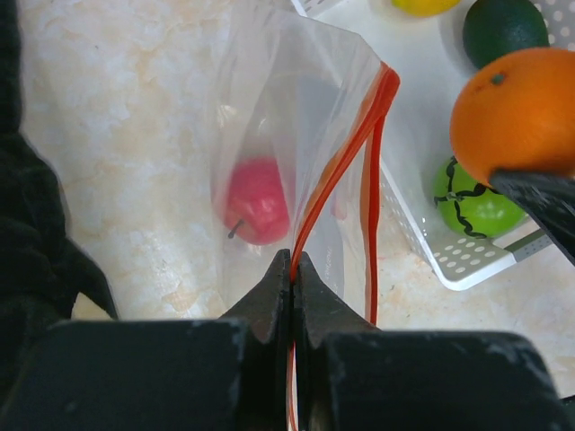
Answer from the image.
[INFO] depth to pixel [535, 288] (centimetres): 39
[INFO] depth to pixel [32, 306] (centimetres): 31
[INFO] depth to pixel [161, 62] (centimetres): 35
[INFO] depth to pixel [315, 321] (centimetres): 8
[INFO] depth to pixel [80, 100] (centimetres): 35
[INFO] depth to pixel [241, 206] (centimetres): 30
